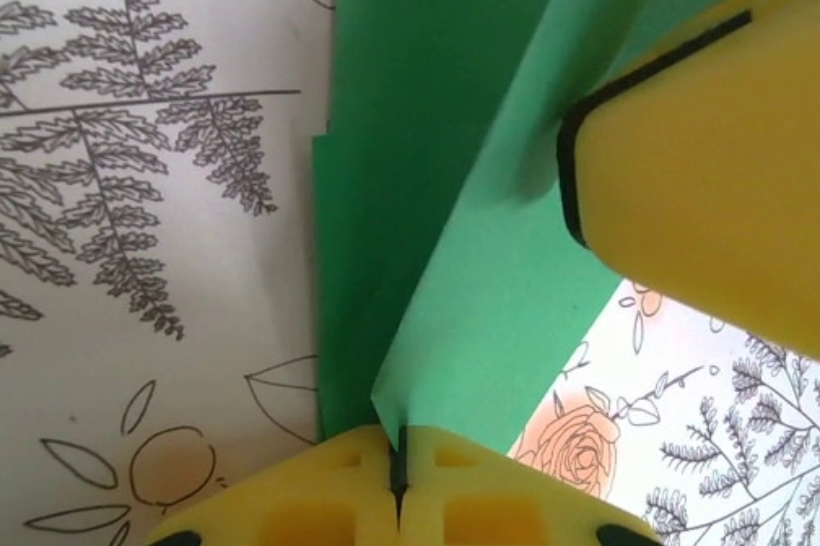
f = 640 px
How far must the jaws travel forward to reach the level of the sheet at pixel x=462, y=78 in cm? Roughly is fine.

around 2 centimetres

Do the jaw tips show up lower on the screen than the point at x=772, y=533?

no

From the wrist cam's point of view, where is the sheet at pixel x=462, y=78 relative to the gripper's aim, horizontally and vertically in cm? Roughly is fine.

right by 1 centimetre / up by 5 centimetres

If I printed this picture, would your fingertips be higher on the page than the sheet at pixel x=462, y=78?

no

